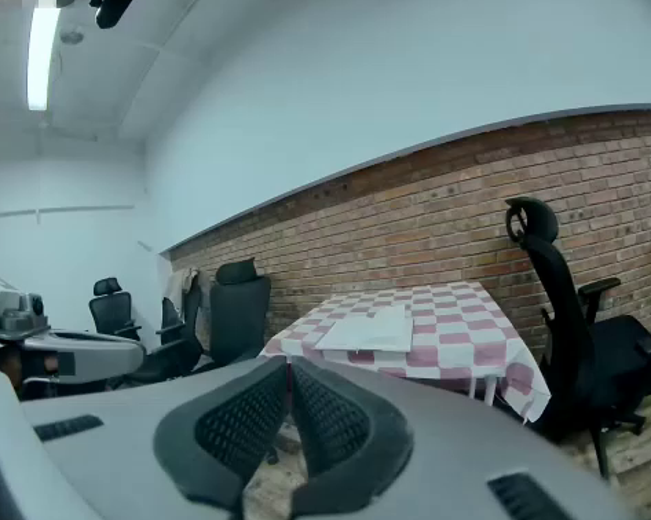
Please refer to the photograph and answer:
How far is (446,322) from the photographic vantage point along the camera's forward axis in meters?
0.636

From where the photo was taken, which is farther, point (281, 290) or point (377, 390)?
point (281, 290)

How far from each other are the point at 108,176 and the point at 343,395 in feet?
11.282

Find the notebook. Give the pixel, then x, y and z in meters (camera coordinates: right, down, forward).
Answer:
[369, 333], at (0.140, 0.228, 0.638)

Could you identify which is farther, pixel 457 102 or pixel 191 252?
pixel 191 252

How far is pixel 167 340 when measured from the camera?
53.23 inches

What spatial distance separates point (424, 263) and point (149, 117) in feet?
10.870

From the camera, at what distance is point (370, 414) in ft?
0.184

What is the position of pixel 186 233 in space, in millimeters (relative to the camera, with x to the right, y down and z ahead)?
(-1390, -268, 1794)

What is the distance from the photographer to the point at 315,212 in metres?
1.289

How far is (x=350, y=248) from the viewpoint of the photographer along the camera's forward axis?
1.227 meters

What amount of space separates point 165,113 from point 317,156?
7.703 feet

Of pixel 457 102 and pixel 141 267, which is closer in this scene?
pixel 457 102

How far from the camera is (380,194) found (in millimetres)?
1102

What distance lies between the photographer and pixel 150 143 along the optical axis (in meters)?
2.021

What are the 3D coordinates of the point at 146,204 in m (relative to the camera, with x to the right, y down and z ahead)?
(-2.435, -0.770, 2.167)

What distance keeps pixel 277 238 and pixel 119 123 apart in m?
2.775

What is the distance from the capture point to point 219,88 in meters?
1.317
